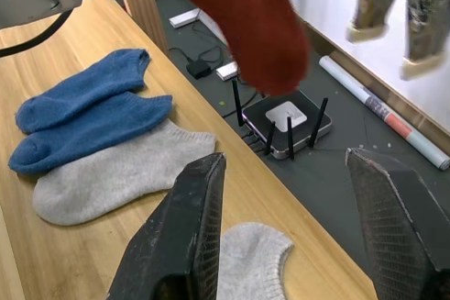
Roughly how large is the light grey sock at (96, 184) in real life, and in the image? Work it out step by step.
True span ≈ 19.0 cm
Edge pixels: (35, 212), (211, 134)
Span in the image = √((211 - 35)² + (212 - 134)²) = 193 px
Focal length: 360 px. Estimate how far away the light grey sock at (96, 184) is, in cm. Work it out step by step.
Distance = focal length × true span / span in the image = 360 × 19.0 / 193 = 35.4 cm
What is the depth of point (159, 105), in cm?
41.6
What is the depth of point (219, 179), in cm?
9.0
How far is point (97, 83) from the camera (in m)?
0.459
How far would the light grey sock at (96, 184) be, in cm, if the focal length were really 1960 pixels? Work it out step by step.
Distance = focal length × true span / span in the image = 1960 × 19.0 / 193 = 193.0 cm
